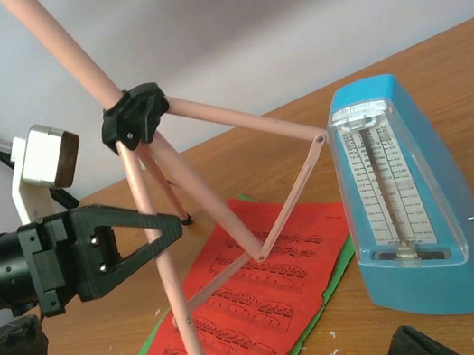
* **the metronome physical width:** 9.5 cm.
